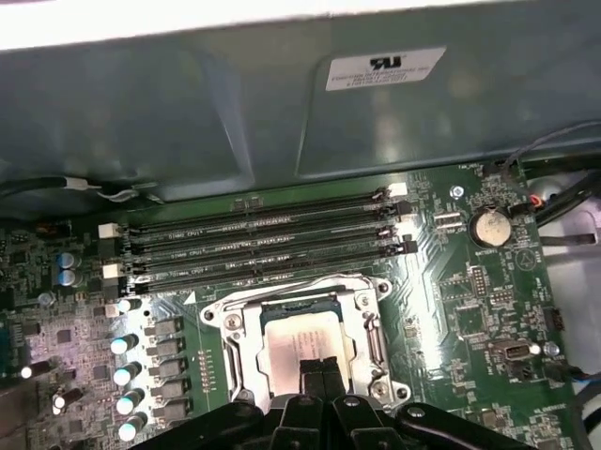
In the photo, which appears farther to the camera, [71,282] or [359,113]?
[71,282]

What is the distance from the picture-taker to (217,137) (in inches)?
5.24

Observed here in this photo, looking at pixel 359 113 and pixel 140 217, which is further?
pixel 140 217

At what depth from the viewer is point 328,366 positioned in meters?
0.147

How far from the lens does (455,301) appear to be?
20.5 centimetres

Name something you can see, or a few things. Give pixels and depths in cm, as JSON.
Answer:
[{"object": "cpu cover", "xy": [243, 352], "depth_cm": 18.9}]

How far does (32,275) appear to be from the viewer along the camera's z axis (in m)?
0.193

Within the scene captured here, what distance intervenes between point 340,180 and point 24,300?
0.584 ft

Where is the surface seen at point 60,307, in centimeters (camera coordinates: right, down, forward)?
(-12.4, 4.1, 19.2)

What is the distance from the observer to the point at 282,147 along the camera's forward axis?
0.496 feet

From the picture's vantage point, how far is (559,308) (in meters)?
0.203

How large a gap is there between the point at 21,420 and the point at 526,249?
0.276 meters

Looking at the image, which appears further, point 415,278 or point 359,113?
point 415,278

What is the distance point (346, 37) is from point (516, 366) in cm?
19.8

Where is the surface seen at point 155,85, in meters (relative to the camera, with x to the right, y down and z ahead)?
(-0.037, -0.037, 0.095)

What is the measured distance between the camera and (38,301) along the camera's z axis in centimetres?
19.1

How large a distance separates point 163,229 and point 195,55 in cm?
12.9

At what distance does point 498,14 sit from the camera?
8.5 centimetres
